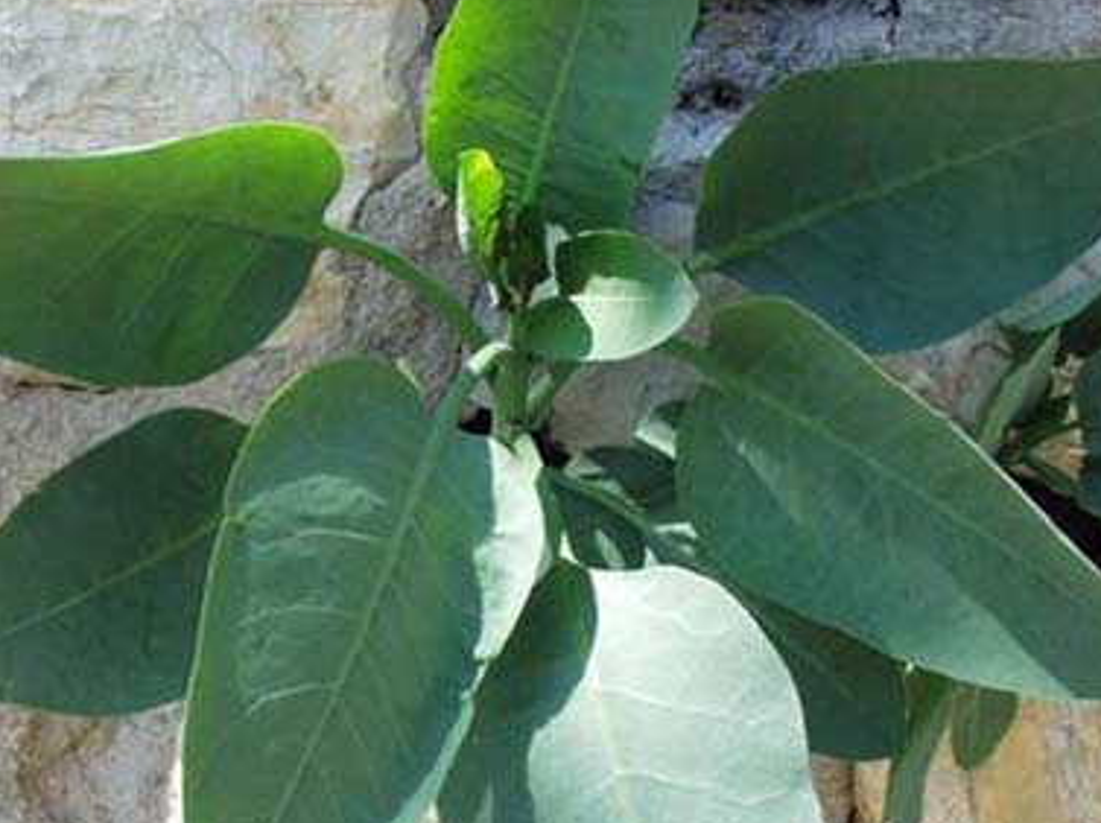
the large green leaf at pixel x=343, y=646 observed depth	22.1 inches
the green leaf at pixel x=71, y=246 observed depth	22.8 inches
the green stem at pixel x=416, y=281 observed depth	25.3 inches
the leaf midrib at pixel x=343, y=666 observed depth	22.0 inches
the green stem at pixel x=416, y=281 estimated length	1.9 inches
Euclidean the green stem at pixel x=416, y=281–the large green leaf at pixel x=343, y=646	4.7 inches
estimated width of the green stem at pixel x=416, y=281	0.2 inches
